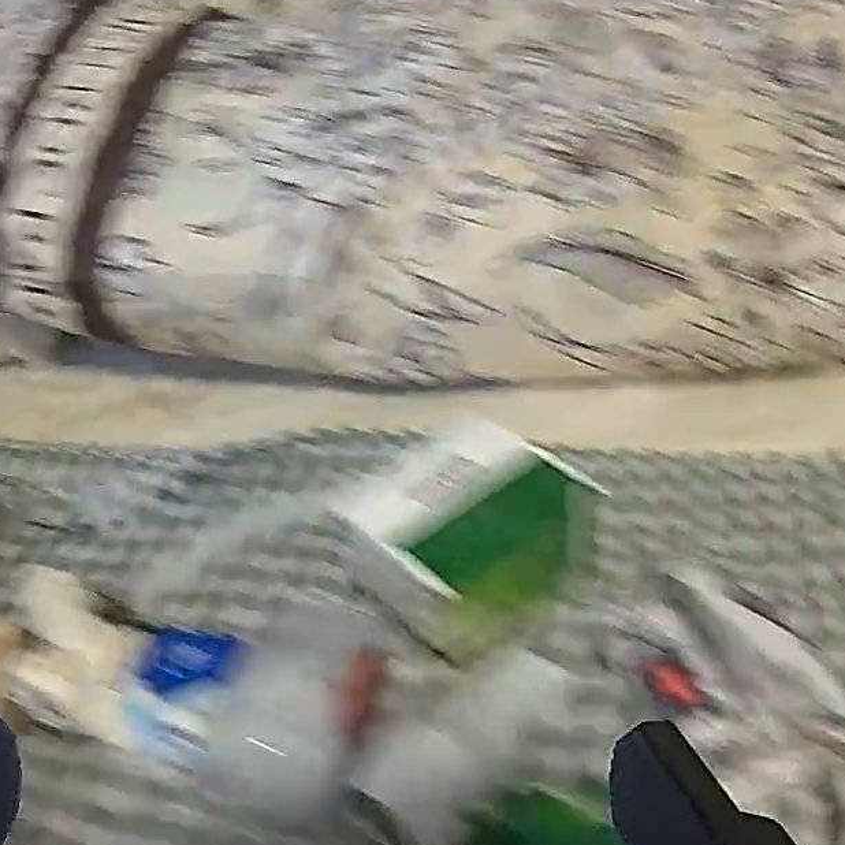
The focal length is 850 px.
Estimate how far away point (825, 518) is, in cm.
40.0
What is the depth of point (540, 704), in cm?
33.8
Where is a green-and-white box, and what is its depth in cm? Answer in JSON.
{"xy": [473, 533], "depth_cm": 34.5}
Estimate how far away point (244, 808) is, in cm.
34.0
